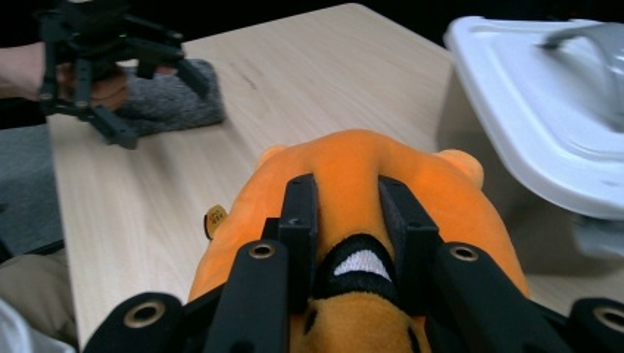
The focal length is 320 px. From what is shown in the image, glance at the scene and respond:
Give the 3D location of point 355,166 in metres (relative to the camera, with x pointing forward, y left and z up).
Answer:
(0.107, -0.014, 0.003)

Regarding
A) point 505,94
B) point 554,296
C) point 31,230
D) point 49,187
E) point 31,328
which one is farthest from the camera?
point 49,187

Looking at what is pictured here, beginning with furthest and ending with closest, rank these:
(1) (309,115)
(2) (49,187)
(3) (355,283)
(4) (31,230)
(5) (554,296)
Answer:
(2) (49,187)
(4) (31,230)
(1) (309,115)
(5) (554,296)
(3) (355,283)

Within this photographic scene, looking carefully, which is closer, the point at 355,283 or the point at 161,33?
the point at 355,283

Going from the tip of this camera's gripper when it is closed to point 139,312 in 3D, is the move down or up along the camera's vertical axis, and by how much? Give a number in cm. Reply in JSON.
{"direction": "down", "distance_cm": 1.8}

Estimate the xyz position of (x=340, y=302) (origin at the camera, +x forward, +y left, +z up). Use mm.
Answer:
(69, -6, -27)

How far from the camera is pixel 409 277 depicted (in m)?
0.075

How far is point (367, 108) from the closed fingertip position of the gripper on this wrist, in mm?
352

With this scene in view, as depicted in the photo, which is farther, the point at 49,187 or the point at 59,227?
the point at 49,187

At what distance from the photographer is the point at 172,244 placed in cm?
29.6

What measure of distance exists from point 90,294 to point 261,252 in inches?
10.70

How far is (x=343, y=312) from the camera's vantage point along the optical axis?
0.221 ft

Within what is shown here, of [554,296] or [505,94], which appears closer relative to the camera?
[505,94]

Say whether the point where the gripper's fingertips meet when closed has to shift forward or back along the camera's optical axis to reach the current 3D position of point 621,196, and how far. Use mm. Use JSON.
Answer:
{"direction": "forward", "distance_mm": 57}

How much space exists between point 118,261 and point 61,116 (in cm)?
26.1

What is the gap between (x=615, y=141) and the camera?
7.80 inches

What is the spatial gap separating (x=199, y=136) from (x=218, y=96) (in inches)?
2.58

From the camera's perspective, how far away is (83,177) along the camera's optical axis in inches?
13.79

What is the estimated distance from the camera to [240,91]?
0.464 meters

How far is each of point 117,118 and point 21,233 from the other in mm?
1149

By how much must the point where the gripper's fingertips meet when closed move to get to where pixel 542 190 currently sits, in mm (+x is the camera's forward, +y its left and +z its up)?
(70, -123, -2)

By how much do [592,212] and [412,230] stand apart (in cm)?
16.3

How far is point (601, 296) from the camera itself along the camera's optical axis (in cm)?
26.7

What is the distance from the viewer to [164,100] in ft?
1.324

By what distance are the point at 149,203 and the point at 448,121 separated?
328mm

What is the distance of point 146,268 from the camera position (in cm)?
28.0

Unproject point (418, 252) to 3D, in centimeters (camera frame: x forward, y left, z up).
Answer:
(7.3, -2.5, -1.7)
